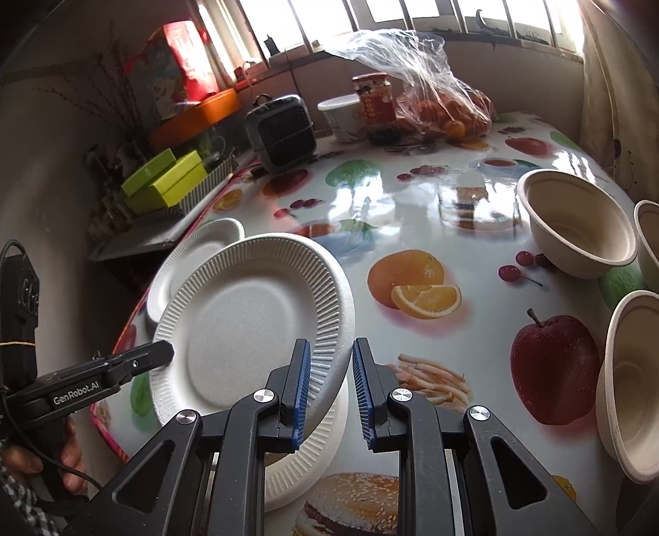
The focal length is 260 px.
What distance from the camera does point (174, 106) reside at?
51.7cm

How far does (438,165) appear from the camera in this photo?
321mm

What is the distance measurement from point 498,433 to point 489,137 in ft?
1.60

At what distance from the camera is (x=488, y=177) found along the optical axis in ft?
0.90

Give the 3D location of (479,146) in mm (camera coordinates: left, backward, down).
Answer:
(-250, -339, -206)

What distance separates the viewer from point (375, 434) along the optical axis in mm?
64

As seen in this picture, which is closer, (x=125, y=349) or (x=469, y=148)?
(x=125, y=349)

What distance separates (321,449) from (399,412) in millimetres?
82

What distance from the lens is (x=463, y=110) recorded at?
1.113 feet

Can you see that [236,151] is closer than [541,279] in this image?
No

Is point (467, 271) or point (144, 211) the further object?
point (144, 211)

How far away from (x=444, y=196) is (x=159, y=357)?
1.056ft

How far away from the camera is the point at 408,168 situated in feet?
1.10

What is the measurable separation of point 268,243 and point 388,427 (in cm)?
15.3

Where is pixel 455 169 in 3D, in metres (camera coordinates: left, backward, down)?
(-0.172, -0.303, -0.137)

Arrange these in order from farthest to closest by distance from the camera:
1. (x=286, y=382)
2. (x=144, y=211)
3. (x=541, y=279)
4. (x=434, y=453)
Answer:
(x=144, y=211) → (x=541, y=279) → (x=286, y=382) → (x=434, y=453)

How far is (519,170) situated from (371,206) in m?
0.23

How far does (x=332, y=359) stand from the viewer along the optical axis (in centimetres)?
11.9

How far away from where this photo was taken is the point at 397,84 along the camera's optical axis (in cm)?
44.3

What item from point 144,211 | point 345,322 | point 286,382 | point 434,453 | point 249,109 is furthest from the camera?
point 249,109

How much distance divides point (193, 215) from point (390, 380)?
0.56m

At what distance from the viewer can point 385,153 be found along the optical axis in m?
0.39

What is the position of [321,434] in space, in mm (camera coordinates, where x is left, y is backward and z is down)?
(5, -130, 99)
